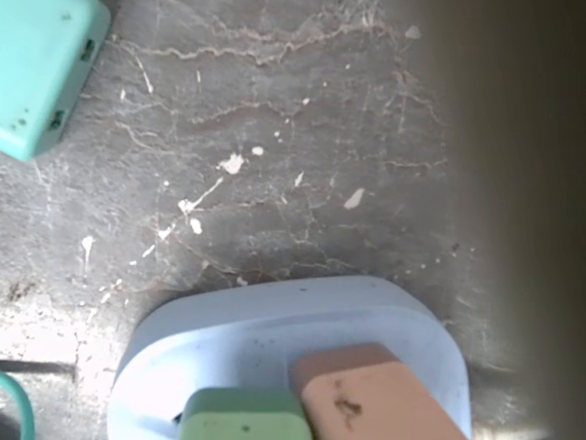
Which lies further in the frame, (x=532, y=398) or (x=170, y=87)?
(x=532, y=398)

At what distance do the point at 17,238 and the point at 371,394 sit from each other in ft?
0.350

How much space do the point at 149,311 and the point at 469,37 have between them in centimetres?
11.8

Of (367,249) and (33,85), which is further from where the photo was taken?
(367,249)

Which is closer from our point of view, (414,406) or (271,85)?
(414,406)

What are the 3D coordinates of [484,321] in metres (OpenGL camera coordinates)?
(0.060, -0.031, -0.175)

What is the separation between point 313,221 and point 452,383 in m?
0.056

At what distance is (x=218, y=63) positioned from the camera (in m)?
0.148

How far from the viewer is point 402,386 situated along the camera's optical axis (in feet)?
0.392

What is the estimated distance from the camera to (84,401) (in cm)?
16.2

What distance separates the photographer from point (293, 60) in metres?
0.150

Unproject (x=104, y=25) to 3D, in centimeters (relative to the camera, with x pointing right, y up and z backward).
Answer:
(-4.8, 4.6, -13.5)

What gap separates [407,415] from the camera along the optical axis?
11.0cm

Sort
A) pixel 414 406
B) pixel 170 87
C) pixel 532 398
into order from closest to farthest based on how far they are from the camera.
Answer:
pixel 414 406, pixel 170 87, pixel 532 398

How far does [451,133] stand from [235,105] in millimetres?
63

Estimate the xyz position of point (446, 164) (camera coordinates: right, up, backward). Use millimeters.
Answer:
(44, 15, -162)

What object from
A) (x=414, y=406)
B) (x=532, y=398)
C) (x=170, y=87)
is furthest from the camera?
(x=532, y=398)

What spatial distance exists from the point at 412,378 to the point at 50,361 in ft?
0.355

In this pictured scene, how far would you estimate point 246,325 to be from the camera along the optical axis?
13.2 centimetres

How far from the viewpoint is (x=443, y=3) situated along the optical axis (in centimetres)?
15.3

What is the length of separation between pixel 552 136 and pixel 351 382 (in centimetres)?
9.6

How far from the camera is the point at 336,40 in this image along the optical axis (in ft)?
0.495

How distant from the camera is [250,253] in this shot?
0.524ft
